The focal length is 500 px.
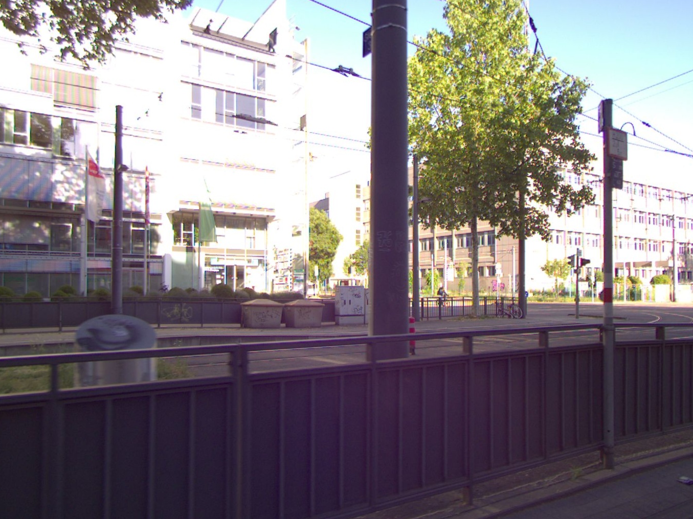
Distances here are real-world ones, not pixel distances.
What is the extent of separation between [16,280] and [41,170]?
7555mm

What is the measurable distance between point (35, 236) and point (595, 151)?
38.9 metres

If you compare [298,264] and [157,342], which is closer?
[157,342]

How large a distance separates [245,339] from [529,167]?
14.2 metres

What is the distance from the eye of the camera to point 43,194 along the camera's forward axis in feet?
109

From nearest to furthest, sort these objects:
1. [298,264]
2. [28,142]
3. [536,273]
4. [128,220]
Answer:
[28,142], [128,220], [298,264], [536,273]

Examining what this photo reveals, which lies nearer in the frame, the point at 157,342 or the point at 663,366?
the point at 663,366

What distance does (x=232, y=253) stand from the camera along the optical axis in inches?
1696

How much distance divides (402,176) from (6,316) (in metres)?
14.4

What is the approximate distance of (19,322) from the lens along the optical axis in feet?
45.8

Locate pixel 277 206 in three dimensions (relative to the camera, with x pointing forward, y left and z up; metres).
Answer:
(42.28, 5.79, 4.27)

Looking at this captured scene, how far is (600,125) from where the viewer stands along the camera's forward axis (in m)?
3.58

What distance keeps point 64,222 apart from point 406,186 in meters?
43.7

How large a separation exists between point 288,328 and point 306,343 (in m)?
1.88

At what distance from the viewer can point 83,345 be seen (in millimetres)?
10595

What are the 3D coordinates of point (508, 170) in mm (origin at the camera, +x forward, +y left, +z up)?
(22656, -7104, 3761)

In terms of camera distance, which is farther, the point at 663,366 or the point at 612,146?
the point at 663,366

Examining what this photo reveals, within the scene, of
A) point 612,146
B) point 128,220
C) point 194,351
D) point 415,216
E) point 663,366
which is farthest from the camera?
point 128,220

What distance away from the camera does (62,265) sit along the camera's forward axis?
116 ft

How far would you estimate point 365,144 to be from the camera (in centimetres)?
372

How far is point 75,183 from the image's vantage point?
113ft

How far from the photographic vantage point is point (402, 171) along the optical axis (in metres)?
3.67

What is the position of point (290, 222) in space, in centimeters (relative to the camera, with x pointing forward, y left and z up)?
(5089, 568, 361)
